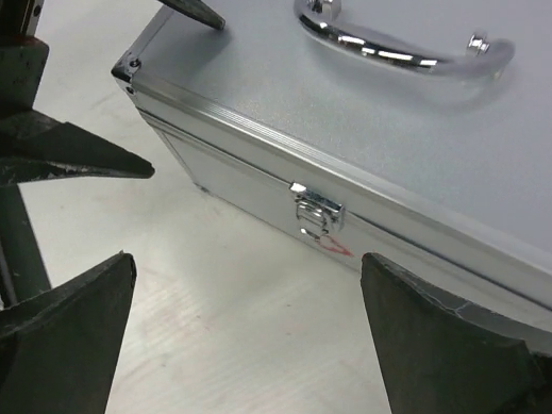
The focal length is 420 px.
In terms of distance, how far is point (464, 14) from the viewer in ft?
0.640

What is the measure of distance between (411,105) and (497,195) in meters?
0.051

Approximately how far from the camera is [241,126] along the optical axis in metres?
0.193

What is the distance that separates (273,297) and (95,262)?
160 millimetres

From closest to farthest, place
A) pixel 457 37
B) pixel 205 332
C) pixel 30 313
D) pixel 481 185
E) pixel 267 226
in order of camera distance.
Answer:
pixel 30 313, pixel 481 185, pixel 457 37, pixel 205 332, pixel 267 226

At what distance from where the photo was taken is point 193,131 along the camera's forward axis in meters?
0.226

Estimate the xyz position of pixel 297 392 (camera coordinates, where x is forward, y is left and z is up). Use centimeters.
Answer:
(29.2, -1.5, -13.1)

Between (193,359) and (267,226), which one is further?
(267,226)

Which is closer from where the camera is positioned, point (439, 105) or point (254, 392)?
point (439, 105)

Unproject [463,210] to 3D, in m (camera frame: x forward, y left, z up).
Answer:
(0.164, -0.072, -0.001)

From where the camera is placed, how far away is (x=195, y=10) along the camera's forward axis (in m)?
0.193

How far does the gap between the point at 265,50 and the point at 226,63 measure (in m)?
0.020

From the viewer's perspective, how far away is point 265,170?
8.66 inches

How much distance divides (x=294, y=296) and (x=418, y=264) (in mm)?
122

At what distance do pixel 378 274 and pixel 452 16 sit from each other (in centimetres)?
13.5

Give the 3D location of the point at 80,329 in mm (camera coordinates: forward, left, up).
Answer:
(99, 49, -30)

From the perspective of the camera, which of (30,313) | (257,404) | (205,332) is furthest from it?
(205,332)

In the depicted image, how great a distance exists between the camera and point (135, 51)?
0.712 ft

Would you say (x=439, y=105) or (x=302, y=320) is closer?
(x=439, y=105)

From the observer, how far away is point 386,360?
0.124 metres

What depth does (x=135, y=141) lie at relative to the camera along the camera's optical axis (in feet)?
1.275

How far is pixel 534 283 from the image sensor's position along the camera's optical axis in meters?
0.167

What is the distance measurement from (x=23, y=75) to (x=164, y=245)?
176 mm
